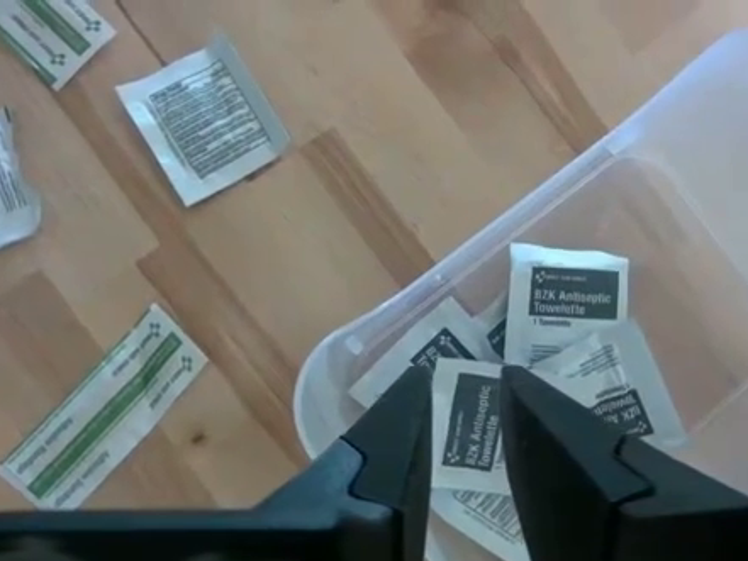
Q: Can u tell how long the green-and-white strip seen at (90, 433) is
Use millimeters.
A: 87
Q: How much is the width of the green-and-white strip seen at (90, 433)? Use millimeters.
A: 32
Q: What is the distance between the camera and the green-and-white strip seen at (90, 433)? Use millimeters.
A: 219
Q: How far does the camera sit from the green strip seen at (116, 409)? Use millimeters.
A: 220
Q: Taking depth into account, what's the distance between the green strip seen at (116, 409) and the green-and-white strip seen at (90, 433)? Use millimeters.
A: 13
